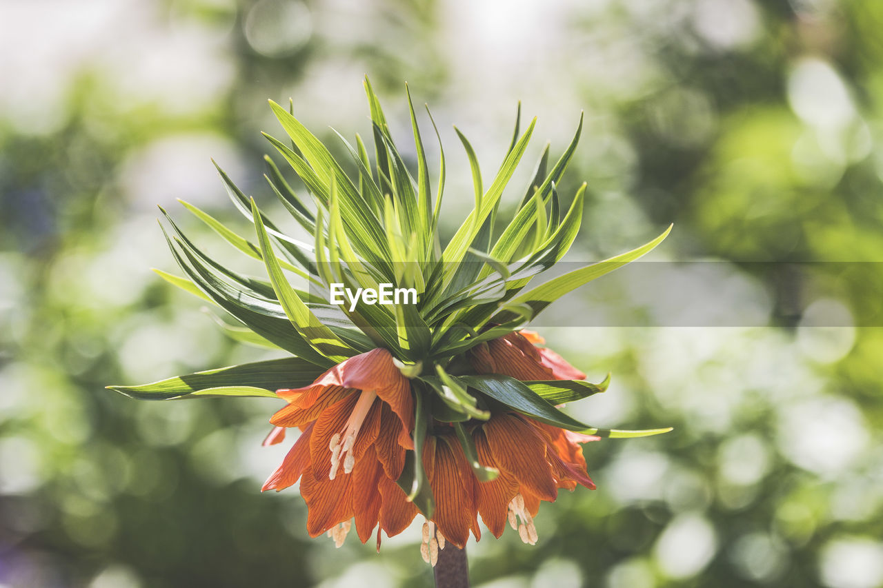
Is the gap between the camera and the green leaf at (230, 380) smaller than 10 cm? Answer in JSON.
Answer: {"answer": false}
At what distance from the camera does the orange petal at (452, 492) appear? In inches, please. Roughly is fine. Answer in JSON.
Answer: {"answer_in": 10}
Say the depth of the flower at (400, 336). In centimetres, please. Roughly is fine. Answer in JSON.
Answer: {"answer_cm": 26}
